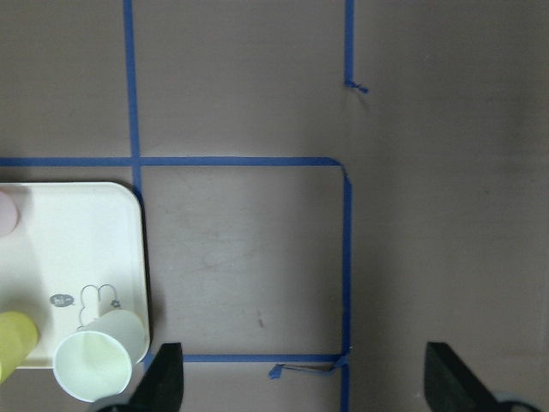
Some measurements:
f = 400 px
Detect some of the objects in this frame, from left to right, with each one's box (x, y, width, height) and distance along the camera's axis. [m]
- white tray: [0, 183, 150, 185], 0.464 m
- yellow cup: [0, 312, 39, 72], 0.438 m
- white cup: [0, 191, 18, 46], 0.438 m
- white cup: [53, 310, 94, 92], 0.451 m

